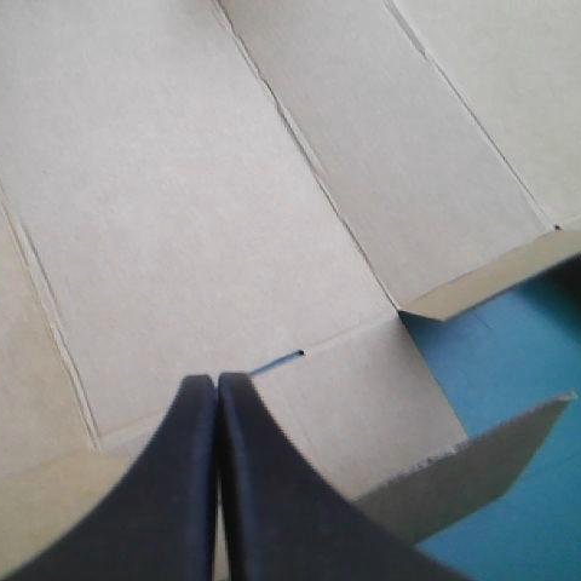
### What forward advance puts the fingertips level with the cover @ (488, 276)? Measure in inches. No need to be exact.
8

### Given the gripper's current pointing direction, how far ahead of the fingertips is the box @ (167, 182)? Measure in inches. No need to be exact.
10

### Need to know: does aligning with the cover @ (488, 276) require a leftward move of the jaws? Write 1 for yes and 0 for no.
0

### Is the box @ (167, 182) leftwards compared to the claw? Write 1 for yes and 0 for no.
1

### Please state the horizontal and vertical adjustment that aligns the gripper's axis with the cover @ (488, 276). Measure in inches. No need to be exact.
right 6, then down 2

